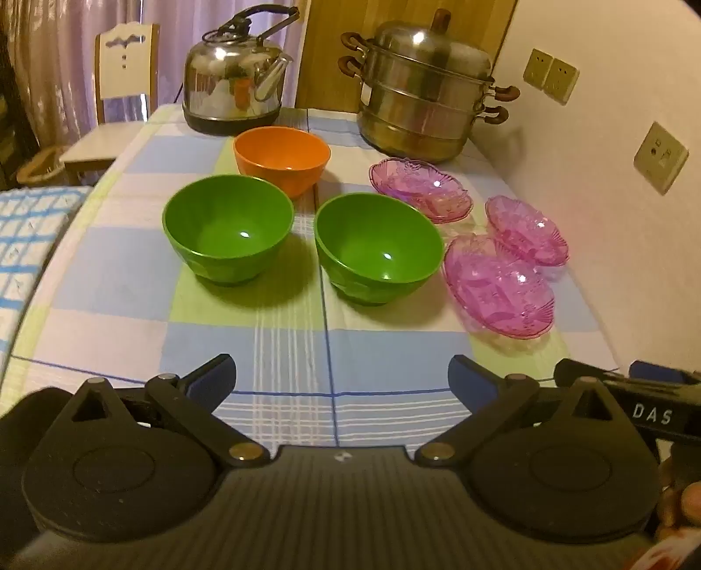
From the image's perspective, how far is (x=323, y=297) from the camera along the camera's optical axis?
0.33 metres

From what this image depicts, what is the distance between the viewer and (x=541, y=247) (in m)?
0.43

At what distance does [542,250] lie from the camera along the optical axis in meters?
0.43

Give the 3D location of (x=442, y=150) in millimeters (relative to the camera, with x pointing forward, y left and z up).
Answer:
(537, -164, 257)

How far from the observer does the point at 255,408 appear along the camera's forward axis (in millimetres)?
247

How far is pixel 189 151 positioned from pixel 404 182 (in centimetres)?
35.8

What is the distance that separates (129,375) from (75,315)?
106 millimetres

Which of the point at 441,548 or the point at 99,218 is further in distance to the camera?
the point at 99,218

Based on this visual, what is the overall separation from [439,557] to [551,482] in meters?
0.03

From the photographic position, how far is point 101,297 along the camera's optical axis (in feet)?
0.90

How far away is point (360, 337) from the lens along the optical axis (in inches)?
12.14

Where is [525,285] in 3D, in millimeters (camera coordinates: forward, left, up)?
(366, -215, 9)

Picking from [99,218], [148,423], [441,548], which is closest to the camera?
[441,548]

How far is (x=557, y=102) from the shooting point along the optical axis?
44.6cm

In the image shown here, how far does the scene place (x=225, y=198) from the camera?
0.34 meters

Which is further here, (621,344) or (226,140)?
(226,140)

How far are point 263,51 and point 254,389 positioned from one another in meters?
0.51

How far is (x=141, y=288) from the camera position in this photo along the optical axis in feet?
0.96

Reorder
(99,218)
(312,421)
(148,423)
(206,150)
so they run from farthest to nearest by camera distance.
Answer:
(206,150) → (99,218) → (312,421) → (148,423)

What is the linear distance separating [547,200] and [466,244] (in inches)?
11.42

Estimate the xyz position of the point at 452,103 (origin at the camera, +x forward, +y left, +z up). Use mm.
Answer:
(462, -168, 316)

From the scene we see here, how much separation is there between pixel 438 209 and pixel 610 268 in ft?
0.97
